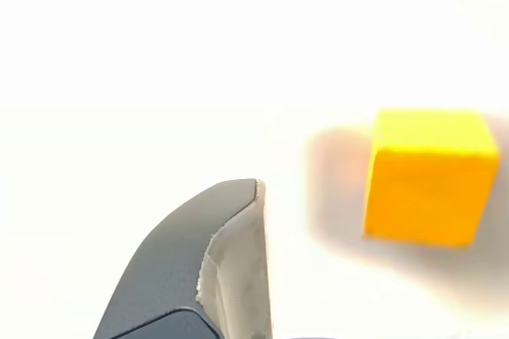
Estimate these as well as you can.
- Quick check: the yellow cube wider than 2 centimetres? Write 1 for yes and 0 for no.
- 1
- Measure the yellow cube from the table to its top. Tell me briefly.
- The yellow cube stands 4.3 centimetres high.
